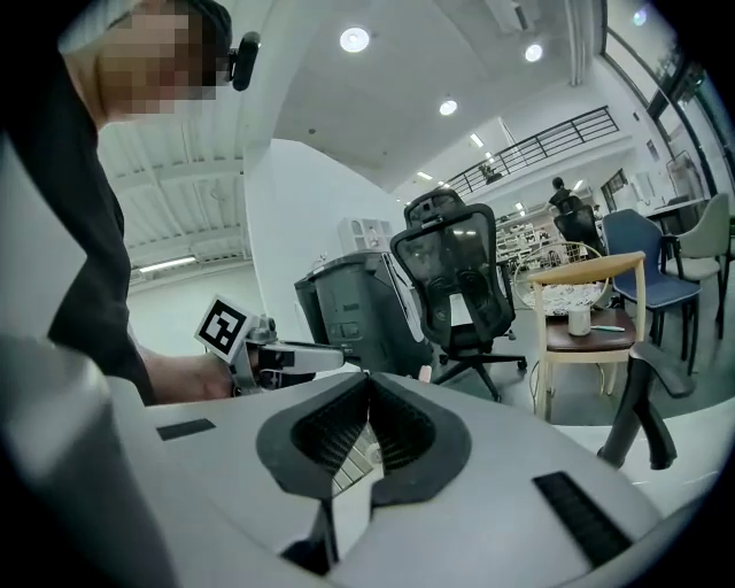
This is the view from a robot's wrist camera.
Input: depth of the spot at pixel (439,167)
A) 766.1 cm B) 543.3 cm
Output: B
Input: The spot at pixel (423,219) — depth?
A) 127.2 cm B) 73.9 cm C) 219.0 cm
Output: B
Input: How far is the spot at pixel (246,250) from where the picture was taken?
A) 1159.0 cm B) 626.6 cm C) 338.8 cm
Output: C
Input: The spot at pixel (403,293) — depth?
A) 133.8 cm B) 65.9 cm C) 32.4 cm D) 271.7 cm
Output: A
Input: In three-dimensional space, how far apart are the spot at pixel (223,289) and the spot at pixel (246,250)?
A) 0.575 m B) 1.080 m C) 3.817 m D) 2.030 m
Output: B
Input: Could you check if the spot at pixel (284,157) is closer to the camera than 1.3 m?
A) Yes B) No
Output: B
